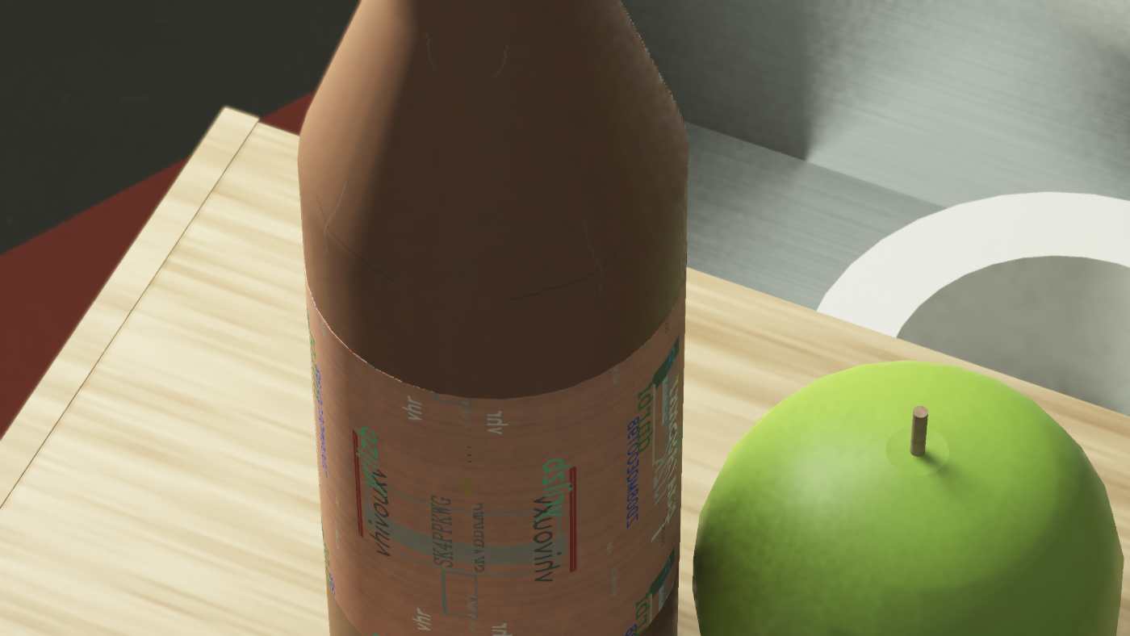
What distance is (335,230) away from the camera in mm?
736

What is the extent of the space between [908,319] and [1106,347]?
54 millimetres

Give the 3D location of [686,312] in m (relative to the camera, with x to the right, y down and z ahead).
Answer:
(0.023, -0.001, 0.908)

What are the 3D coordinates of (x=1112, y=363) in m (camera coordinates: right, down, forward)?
(0.117, 0.010, 1.048)

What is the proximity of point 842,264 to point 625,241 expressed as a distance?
35.9 centimetres

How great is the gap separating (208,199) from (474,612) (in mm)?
164

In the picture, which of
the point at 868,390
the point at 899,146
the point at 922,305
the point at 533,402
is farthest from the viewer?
the point at 899,146

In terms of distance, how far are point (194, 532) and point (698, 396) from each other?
9.6cm

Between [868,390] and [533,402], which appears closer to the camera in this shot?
[533,402]

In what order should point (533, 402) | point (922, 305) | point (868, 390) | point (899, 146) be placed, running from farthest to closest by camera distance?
point (899, 146) > point (922, 305) > point (868, 390) > point (533, 402)

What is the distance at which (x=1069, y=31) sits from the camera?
40.96 inches

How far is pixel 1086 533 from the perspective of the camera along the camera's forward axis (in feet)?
2.64

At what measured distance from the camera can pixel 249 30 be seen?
289.6 centimetres

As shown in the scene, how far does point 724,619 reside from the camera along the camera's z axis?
81.0cm

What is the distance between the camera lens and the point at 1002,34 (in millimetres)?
1050

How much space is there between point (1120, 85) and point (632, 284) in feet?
1.08

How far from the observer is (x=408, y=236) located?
727 millimetres

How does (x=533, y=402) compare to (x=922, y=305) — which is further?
(x=922, y=305)

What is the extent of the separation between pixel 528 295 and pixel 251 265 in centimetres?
19.5

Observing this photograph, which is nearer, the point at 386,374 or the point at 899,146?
the point at 386,374

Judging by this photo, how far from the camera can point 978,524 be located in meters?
0.80

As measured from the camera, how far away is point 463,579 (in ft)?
2.57

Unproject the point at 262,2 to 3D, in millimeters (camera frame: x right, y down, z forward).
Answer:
(-180, -188, 2910)
